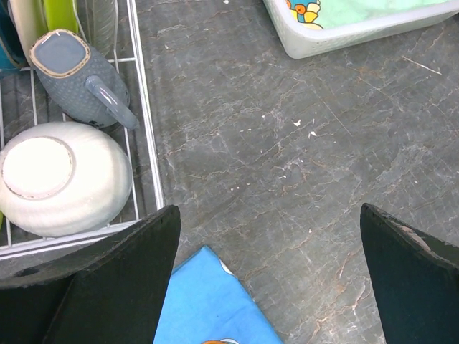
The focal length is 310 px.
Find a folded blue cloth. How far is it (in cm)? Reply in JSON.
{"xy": [204, 302], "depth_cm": 32.9}
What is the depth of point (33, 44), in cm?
28.6
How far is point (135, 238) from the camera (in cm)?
10.2
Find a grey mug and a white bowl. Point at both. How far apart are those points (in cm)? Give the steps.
Grey mug: at (79, 75), depth: about 26.3 cm
White bowl: at (61, 180), depth: about 25.9 cm
Gap in the image plane: about 9.0 cm
Depth gap = 26.3 - 25.9 = 0.4 cm
Distance = sqrt(gap in the image plane^2 + depth gap^2) = sqrt(9.0^2 + 0.4^2) = 9.0 cm
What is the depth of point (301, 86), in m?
0.428
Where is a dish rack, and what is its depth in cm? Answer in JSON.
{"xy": [147, 129], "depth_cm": 31.5}
